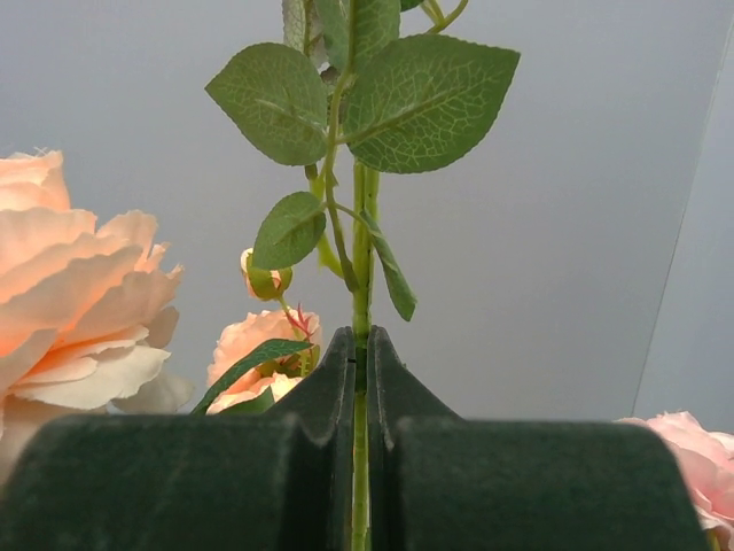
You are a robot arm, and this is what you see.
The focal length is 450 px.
the spot at (576,315) z distance from camera	56.7 cm
depth of the spot at (22,507)	3.0 cm
camera-to-spot at (506,338) distance	57.7 cm
measured depth of the spot at (682,87)	48.6 cm
lens-to-spot at (712,90) distance	48.7 cm
the spot at (387,36) or the spot at (570,198) farther away	the spot at (570,198)
the spot at (682,87) distance from the spot at (387,36)	53.1 cm
